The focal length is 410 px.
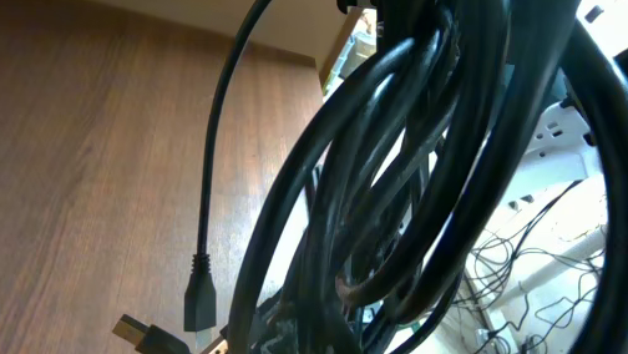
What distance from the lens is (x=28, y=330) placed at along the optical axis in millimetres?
394

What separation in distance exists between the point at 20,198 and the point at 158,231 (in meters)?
0.161

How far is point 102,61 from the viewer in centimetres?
67.4

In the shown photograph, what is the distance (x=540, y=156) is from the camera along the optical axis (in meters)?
0.364

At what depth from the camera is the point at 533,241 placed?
5.905 ft

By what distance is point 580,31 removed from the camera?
7.0 centimetres

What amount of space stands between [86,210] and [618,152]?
546mm

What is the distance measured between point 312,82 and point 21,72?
50.8 centimetres

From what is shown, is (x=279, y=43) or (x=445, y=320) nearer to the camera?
(x=279, y=43)

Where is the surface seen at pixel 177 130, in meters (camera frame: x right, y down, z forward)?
(-0.214, -0.073, 0.637)

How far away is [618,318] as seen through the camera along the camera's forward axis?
0.065 m

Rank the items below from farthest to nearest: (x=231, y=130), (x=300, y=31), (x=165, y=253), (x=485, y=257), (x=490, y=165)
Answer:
(x=485, y=257) > (x=300, y=31) > (x=231, y=130) > (x=165, y=253) > (x=490, y=165)

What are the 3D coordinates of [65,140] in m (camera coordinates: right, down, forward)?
(-0.339, -0.050, 0.550)

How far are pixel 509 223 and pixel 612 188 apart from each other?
6.757ft

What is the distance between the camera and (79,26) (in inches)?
27.94

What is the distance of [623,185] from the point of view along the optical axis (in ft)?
0.215

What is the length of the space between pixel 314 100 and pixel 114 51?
1.231ft

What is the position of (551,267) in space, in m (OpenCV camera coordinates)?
(0.896, 0.341, 1.508)

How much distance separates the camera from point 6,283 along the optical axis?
41.4 cm

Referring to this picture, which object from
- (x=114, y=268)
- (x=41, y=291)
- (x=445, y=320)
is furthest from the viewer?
(x=445, y=320)

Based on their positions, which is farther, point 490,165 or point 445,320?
point 445,320

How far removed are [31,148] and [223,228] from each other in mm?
268

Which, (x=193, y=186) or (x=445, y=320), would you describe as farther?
(x=445, y=320)
